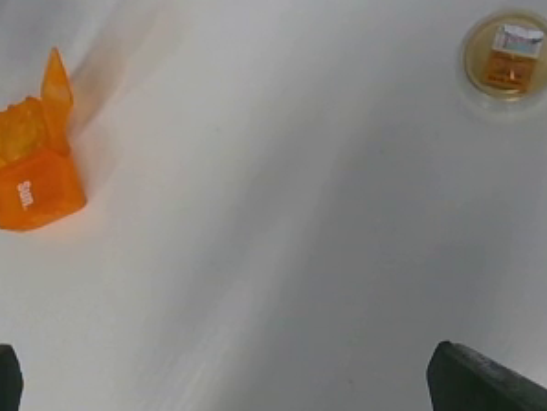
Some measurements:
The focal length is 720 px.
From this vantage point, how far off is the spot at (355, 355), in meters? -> roughly 0.305 meters
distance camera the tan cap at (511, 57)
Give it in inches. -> roughly 11.9 inches
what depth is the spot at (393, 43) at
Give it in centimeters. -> roughly 32.7 centimeters
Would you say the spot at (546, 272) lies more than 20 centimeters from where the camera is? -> yes
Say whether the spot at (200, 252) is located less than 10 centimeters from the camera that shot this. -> no
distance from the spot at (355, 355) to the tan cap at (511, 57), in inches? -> roughly 5.4 inches
